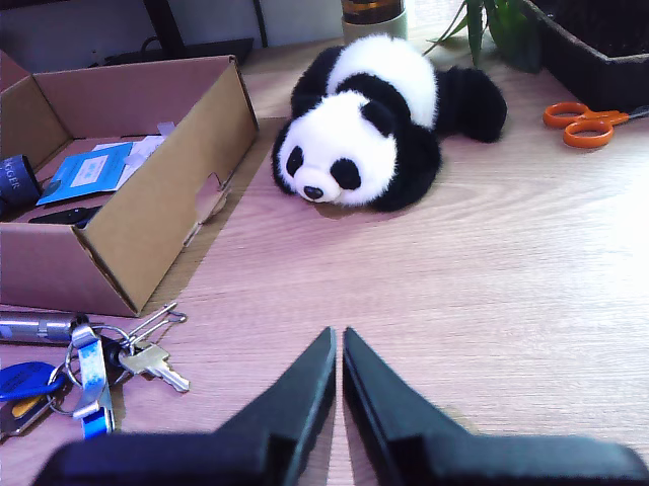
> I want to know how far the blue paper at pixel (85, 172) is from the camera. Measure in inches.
I'd estimate 15.4in.
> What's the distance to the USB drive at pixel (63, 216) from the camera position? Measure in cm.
The USB drive at pixel (63, 216) sits about 33.2cm away.
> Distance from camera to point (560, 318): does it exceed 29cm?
No.
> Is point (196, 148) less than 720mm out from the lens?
Yes.
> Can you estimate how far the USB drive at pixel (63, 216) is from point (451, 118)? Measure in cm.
Roughly 29.1cm.
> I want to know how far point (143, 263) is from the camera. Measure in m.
0.265m or so.
